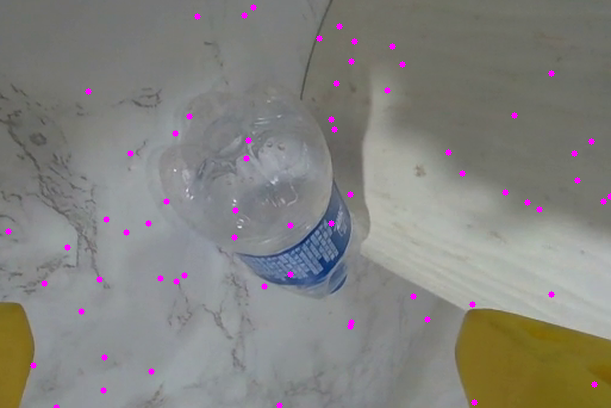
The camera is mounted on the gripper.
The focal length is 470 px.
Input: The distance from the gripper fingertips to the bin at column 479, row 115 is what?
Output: 14.8 centimetres
